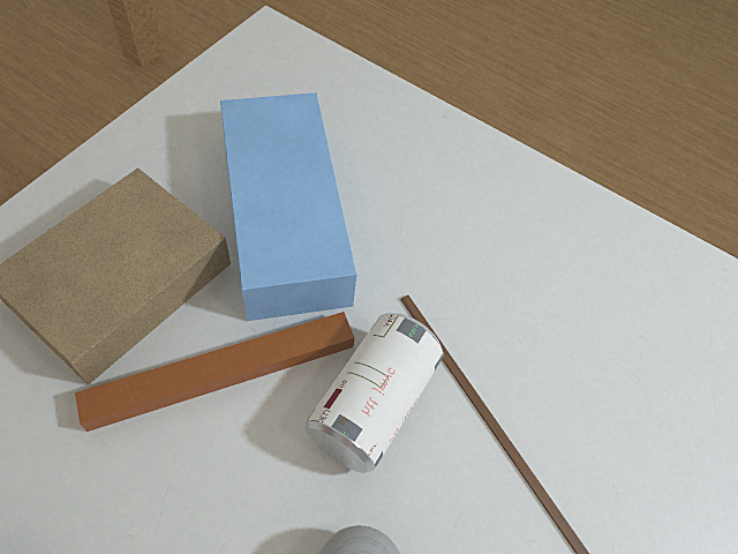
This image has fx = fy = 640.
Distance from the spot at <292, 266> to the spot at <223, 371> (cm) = 10.8
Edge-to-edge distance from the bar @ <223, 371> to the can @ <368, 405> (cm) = 1.3
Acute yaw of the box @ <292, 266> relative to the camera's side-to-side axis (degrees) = 79
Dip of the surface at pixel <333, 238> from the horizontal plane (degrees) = 0
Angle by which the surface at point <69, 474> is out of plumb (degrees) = 90
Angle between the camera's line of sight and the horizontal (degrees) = 59
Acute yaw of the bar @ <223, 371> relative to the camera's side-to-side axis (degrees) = 21
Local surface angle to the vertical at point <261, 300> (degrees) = 0
